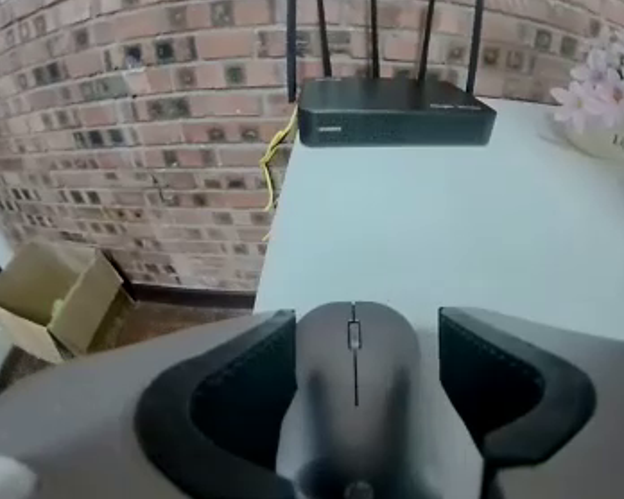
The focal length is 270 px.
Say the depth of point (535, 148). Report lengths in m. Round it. 0.28
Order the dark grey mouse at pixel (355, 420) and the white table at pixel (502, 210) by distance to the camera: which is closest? dark grey mouse
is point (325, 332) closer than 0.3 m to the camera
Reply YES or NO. YES
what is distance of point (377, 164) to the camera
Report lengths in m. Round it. 0.26
